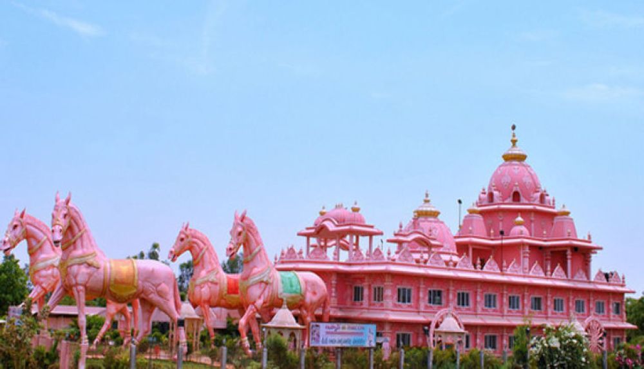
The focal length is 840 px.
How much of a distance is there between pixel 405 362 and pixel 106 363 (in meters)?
9.21

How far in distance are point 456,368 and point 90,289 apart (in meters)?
11.2

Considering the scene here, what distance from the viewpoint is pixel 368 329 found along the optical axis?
2352 cm

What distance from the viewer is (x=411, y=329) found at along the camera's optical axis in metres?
35.7

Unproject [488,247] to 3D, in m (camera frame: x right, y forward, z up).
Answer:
(8.88, 44.66, -3.35)

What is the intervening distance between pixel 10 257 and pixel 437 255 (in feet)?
76.4

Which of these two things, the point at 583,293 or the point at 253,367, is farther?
the point at 583,293

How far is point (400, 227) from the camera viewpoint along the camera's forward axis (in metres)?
40.7

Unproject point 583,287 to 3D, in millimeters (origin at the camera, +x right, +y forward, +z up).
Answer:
(13072, 41812, -5129)

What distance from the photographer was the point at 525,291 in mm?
39938

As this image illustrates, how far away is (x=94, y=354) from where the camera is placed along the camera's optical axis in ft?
78.6

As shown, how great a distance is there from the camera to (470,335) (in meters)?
37.6

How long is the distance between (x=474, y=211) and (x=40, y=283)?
84.7 ft

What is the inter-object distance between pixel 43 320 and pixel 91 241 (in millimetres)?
2593

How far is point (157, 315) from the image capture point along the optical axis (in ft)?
135

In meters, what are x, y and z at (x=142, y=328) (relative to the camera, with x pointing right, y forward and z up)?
(-5.40, 25.20, -4.31)

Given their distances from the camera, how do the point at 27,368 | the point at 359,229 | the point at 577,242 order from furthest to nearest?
1. the point at 577,242
2. the point at 359,229
3. the point at 27,368

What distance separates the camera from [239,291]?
30.9 meters

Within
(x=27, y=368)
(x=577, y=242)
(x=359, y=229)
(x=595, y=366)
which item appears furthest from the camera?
(x=577, y=242)

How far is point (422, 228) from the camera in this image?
43.3 m

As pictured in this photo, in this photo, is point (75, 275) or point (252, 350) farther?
point (252, 350)

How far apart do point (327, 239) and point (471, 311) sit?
7.36m

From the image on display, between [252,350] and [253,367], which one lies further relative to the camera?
[252,350]
